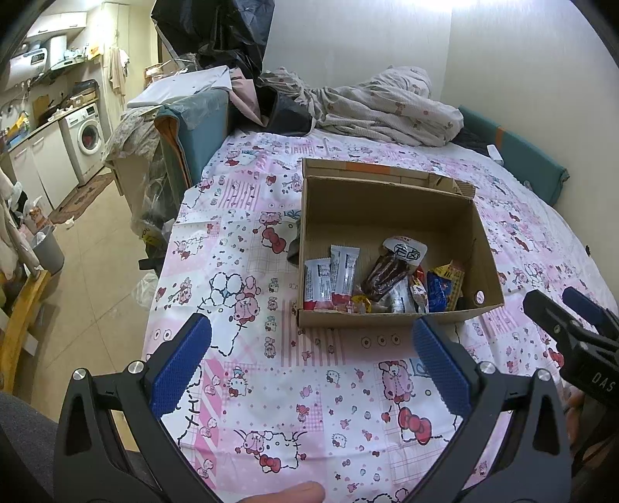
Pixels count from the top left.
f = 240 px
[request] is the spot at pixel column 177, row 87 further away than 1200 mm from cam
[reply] No.
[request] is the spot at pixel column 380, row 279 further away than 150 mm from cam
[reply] Yes.
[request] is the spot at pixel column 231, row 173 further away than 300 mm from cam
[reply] Yes.
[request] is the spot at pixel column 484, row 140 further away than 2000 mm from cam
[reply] No.
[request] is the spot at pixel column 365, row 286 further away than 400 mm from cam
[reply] No.
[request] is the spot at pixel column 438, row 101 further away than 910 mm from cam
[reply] Yes.
